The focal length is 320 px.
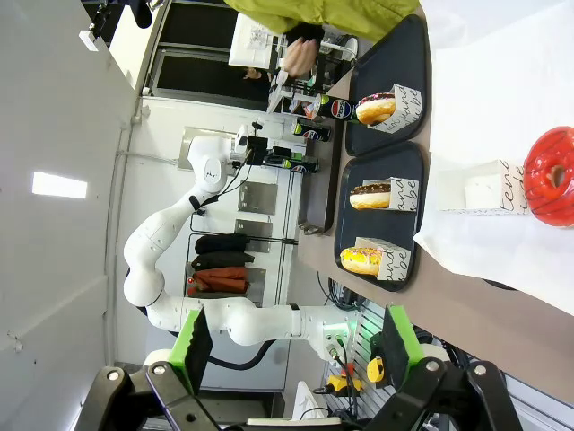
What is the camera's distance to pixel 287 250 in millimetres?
4543

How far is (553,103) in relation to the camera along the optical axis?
0.796 ft

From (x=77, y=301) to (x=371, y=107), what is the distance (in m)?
2.985

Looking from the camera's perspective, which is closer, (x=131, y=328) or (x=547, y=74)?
(x=547, y=74)

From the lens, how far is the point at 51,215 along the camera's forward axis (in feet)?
6.360

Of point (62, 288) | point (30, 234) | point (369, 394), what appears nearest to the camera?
point (369, 394)

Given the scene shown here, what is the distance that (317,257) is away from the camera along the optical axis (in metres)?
0.946

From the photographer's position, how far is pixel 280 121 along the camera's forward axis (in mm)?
4176

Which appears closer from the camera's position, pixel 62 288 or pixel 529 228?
pixel 529 228

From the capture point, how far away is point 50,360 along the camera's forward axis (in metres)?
1.914

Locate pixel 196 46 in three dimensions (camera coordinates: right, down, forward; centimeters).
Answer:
(-122.9, -237.5, 384.5)

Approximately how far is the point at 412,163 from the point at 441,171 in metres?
0.144

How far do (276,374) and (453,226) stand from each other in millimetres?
4410

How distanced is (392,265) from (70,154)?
2.502 m

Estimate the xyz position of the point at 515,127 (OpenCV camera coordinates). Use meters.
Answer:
(0.259, -0.108, 0.295)

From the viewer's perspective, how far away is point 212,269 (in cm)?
407.3

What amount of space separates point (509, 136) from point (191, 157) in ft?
2.768

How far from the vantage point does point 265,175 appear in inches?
171.73

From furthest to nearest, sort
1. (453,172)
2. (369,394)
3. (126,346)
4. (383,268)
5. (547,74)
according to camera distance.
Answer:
(126,346) → (369,394) → (383,268) → (453,172) → (547,74)

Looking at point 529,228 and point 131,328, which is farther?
point 131,328

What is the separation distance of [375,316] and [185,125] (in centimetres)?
357.9

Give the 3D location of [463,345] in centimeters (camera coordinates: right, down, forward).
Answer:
(22.8, 16.0, 35.9)

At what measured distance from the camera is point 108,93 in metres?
2.516
